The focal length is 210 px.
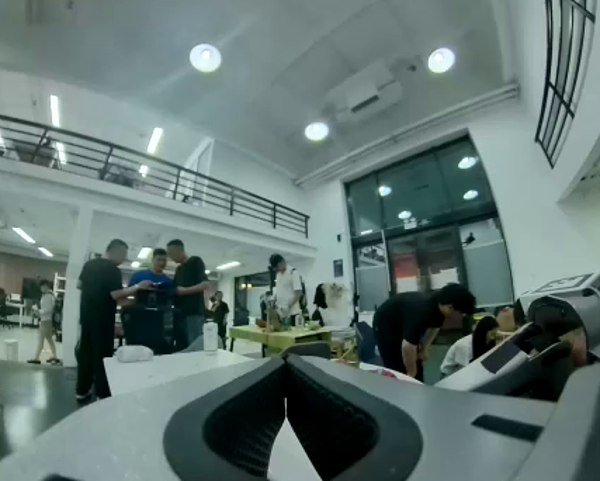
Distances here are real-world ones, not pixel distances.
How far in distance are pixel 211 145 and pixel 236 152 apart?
704 mm

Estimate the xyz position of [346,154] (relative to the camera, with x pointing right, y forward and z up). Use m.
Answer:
(1.339, 5.868, 2.462)

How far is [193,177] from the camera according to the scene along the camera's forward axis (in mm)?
4322

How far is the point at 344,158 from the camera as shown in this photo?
223.84 inches

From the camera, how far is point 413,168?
17.096ft

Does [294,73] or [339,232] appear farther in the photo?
[339,232]

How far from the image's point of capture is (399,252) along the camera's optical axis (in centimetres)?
502.5

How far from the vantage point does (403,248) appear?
4.978m

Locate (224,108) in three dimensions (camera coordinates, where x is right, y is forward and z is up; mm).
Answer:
(-1716, 4401, 3127)

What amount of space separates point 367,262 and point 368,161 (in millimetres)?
2726

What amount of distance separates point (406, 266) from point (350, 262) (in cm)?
144.5

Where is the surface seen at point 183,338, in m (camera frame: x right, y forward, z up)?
(-1.180, 1.849, -0.999)

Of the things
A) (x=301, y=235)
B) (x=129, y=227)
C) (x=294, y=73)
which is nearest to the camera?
(x=129, y=227)

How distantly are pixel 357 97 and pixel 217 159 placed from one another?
344.0 centimetres

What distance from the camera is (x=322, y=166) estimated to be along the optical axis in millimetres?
6306

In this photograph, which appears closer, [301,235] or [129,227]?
[129,227]

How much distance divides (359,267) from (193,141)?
5844mm

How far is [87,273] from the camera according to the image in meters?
1.448

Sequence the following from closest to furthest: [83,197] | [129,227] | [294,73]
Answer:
[83,197] < [129,227] < [294,73]

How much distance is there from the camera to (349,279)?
5.419 meters

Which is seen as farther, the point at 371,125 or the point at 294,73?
the point at 371,125

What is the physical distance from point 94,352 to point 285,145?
6298 millimetres

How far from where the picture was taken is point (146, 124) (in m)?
4.442
